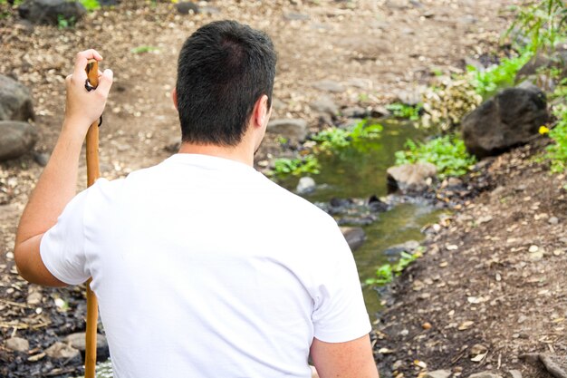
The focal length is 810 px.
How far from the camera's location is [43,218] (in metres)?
2.19

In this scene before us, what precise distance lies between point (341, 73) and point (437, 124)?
218 cm

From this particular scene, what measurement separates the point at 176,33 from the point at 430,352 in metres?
7.68

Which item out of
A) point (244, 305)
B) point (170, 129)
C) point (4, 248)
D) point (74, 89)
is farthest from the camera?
point (170, 129)

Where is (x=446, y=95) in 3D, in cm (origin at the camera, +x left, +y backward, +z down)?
(-174, -860, -99)

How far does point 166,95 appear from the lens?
955 centimetres

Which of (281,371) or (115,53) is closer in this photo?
(281,371)

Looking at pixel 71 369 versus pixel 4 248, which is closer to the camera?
pixel 71 369

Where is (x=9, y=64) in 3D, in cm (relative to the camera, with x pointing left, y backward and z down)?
(323, -951, -146)

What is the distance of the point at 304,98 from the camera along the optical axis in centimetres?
981

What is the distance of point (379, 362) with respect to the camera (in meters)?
4.75

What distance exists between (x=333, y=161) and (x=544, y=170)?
251 centimetres

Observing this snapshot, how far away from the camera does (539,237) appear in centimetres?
535

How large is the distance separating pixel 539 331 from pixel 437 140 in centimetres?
435

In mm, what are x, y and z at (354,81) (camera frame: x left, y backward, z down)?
(-925, -10500, -1402)

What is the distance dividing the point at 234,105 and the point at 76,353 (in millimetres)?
3193

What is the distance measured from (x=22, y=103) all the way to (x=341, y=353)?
651 centimetres

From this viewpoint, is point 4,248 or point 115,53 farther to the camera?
point 115,53

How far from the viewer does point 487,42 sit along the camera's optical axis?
11.8 metres

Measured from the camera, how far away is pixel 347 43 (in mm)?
11711

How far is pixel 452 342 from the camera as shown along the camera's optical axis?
4.61 meters

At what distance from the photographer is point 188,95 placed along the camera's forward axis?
2076mm

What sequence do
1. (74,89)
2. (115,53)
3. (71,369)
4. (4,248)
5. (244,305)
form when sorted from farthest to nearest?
(115,53), (4,248), (71,369), (74,89), (244,305)
